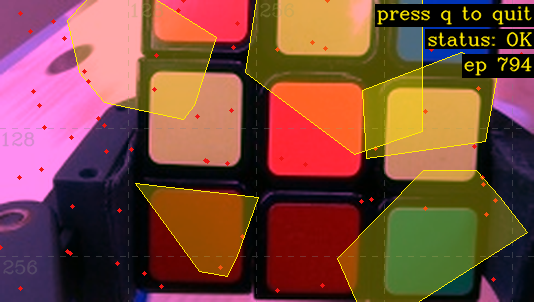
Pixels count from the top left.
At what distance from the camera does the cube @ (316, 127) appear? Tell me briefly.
Roughly 3.1 in.

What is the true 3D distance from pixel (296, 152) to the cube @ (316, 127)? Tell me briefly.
Around 0.2 in, point to point.

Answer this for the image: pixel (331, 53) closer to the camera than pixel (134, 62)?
Yes

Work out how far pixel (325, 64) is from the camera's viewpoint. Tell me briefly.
3.1 in, roughly.

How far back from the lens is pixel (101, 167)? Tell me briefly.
Approximately 2.9 in.

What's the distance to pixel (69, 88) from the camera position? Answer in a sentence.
The depth is 15.6 in.

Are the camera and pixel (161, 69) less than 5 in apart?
Yes

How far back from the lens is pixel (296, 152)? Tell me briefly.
Roughly 3.2 in from the viewpoint.

